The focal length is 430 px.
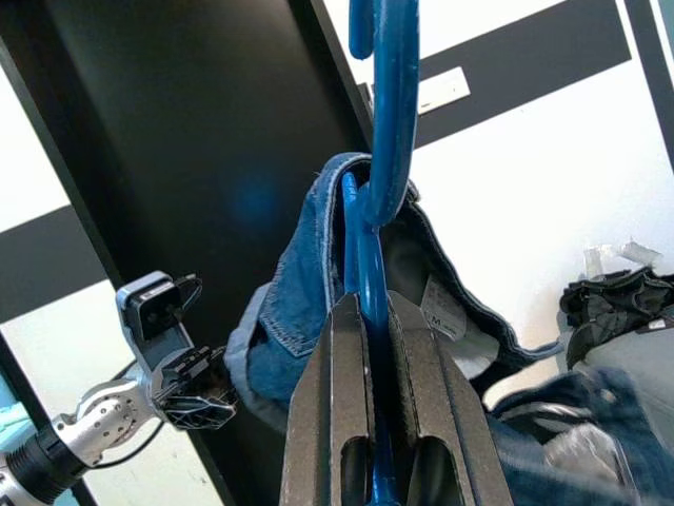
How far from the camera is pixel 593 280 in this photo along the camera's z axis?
99.5cm

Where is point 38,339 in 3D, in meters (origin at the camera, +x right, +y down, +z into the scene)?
(-0.742, 0.242, 1.042)

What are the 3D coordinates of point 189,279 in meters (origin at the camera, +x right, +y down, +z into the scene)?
(-0.126, 0.031, 0.361)

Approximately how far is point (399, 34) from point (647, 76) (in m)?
1.327

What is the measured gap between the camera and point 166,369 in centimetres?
33.8

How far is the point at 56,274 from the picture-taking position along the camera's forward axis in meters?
1.028

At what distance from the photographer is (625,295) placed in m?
0.954

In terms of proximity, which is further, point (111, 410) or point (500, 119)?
point (500, 119)

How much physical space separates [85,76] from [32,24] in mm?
179

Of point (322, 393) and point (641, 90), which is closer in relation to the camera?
point (322, 393)

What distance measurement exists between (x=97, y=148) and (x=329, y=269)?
1.153 metres

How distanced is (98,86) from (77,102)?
2.67 inches

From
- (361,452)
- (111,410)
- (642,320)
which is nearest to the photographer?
(361,452)

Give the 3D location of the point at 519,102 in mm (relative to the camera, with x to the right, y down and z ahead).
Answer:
(468, -358, 1074)

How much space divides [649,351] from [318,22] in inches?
42.39

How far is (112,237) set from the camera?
41.76 inches

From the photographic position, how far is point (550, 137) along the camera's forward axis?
1081mm

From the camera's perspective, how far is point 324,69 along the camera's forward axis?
1.068 meters

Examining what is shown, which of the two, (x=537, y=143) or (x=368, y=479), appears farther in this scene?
(x=537, y=143)

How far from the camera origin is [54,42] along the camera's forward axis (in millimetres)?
1057

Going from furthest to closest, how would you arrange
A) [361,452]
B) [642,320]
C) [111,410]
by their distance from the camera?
[642,320], [111,410], [361,452]

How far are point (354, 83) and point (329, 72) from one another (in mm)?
75

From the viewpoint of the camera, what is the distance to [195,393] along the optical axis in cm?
33.6
